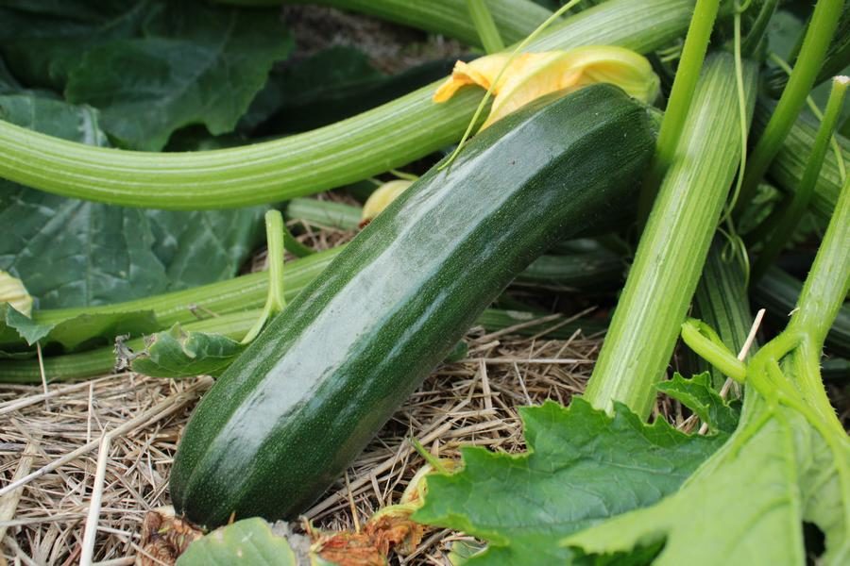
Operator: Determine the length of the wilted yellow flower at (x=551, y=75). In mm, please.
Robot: close to 100 millimeters
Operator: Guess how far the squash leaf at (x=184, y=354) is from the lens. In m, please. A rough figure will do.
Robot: Roughly 0.55 meters from the viewpoint.
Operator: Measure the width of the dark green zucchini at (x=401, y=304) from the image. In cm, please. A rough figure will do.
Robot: Around 6 centimeters, I'd say.
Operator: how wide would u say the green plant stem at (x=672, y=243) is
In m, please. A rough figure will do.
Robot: About 0.03 meters, judging by the image.
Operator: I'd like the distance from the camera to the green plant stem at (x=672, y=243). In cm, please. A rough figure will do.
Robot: It's 56 centimeters away.
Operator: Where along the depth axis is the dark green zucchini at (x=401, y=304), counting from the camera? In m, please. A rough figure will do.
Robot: 0.53 meters or so.
